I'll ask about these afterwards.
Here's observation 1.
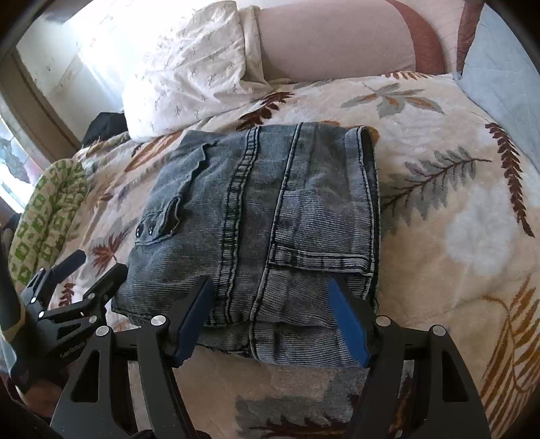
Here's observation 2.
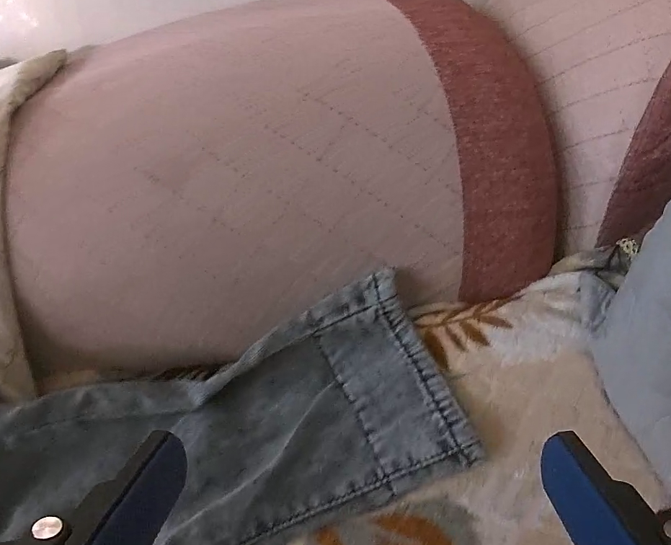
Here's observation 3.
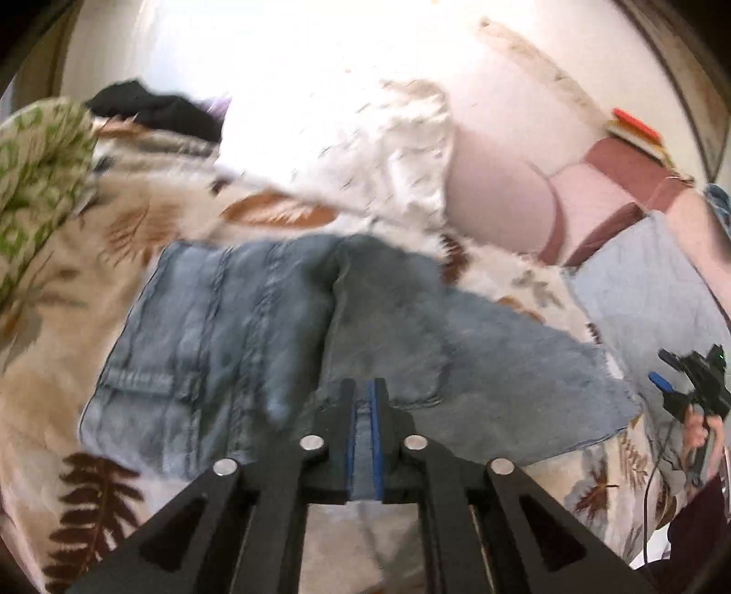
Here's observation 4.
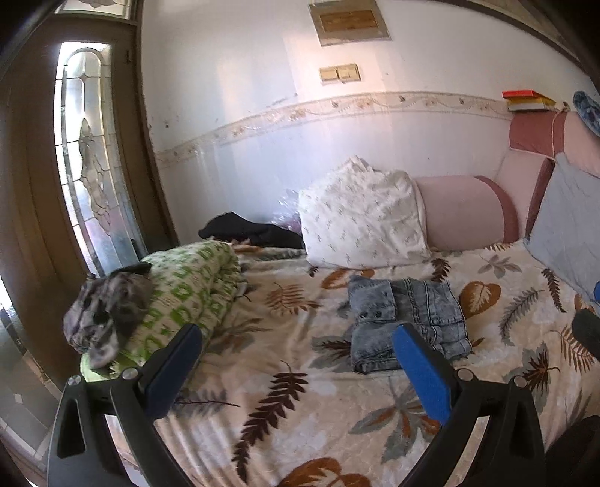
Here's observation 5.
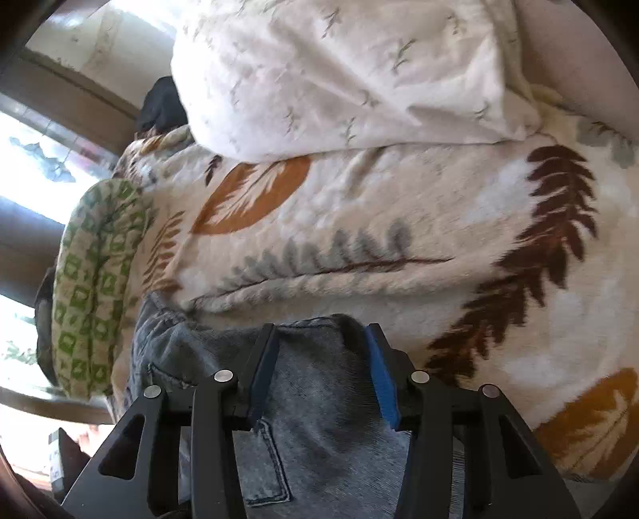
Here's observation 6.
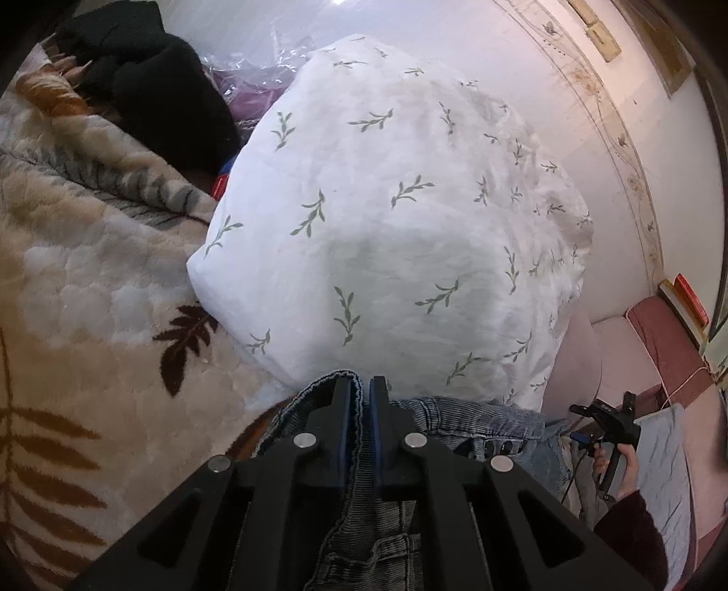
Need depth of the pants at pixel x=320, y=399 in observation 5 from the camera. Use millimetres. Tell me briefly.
Approximately 105 millimeters.

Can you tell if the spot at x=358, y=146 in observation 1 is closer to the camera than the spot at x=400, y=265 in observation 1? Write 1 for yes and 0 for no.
0

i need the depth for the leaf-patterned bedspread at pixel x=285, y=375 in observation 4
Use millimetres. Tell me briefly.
The depth is 355 millimeters.

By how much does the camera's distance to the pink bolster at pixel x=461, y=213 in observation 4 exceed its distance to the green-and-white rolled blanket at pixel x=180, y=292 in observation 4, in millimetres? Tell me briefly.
Depth difference is 225 millimeters.

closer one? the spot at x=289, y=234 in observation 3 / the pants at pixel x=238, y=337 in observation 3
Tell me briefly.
I'd say the pants at pixel x=238, y=337 in observation 3.

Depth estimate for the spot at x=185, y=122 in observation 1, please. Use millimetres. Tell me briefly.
Close to 370 millimeters.

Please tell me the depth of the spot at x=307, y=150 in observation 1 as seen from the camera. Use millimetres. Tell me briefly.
148 millimeters from the camera.

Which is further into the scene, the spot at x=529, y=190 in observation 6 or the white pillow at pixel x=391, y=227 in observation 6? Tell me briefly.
I think the spot at x=529, y=190 in observation 6.

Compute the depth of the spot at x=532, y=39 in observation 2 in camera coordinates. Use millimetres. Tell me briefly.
350 millimeters from the camera.

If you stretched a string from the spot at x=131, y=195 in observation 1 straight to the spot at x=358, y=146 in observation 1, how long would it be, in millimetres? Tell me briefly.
Somewhere around 355 millimeters.

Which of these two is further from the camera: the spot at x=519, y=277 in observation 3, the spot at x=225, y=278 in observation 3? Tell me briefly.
The more distant is the spot at x=519, y=277 in observation 3.

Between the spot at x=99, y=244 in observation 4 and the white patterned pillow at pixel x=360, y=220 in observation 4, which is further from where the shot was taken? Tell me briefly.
The spot at x=99, y=244 in observation 4, by depth.

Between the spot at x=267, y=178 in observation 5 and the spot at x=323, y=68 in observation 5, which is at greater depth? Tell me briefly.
The spot at x=267, y=178 in observation 5 is the farther one.

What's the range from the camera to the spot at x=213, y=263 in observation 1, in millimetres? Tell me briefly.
Somewhere near 122 millimeters.

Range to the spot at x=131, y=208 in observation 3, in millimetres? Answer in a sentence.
The camera is 240 millimeters from the spot at x=131, y=208 in observation 3.

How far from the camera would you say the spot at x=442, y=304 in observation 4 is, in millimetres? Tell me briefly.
Somewhere near 353 millimeters.

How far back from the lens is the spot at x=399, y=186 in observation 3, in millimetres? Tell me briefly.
The depth is 406 millimeters.

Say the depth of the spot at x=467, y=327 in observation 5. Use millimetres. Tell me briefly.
About 109 millimeters from the camera.

